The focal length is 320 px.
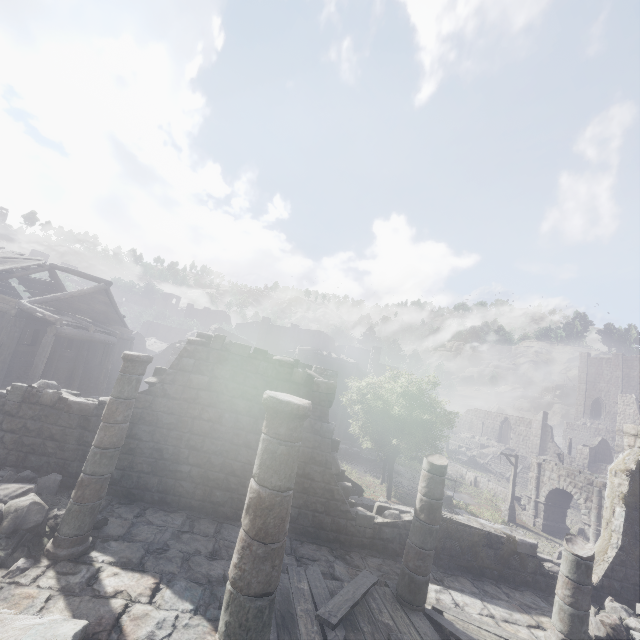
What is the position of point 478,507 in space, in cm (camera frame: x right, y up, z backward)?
(1247, -1475, -2517)

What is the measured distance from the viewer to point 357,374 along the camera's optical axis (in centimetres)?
3900

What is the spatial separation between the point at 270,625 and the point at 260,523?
3.47ft

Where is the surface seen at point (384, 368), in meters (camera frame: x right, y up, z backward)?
(12.89, -9.70, -63.97)

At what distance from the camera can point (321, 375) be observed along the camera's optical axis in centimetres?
1617

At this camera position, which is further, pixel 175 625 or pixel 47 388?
pixel 47 388

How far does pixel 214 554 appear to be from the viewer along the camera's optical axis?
23.6 ft

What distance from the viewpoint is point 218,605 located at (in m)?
5.77

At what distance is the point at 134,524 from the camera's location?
7.61 metres

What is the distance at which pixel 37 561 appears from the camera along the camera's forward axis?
229 inches

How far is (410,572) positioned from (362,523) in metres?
2.62

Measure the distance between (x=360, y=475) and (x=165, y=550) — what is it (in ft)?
69.1

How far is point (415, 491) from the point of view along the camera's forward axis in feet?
82.0

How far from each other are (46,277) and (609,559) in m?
88.5

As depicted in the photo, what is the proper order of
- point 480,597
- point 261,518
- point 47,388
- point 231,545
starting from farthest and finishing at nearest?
point 47,388 > point 480,597 > point 231,545 > point 261,518

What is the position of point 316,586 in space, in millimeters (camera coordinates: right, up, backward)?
(-73, -5537, -6648)

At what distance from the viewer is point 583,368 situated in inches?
2297

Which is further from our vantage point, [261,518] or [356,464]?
[356,464]

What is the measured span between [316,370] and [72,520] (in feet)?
36.4

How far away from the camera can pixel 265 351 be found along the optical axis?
10203mm

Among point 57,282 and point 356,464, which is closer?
point 57,282

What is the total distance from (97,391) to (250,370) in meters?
15.6

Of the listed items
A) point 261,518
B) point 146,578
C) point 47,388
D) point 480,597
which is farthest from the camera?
point 47,388
